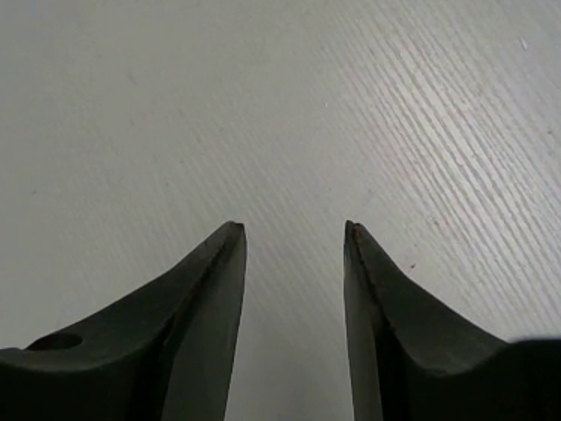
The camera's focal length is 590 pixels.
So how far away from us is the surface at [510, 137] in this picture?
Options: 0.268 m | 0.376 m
0.268 m
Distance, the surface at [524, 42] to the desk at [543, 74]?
0.018 m
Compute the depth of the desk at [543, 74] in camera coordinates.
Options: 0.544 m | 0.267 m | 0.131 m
0.267 m
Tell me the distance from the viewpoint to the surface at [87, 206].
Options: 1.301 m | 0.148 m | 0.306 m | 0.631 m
0.306 m
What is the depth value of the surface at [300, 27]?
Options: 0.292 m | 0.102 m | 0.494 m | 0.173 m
0.292 m
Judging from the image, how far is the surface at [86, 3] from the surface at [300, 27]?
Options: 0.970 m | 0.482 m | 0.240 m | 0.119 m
0.119 m
